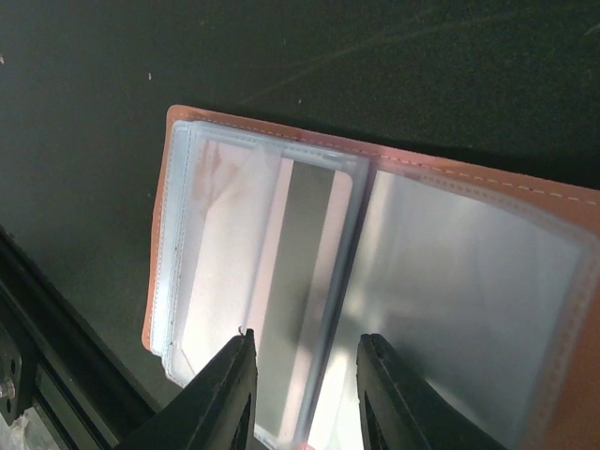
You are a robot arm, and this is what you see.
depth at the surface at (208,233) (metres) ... 0.121
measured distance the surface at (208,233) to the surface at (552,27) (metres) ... 0.105
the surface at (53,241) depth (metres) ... 0.216
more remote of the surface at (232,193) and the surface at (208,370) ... surface at (232,193)
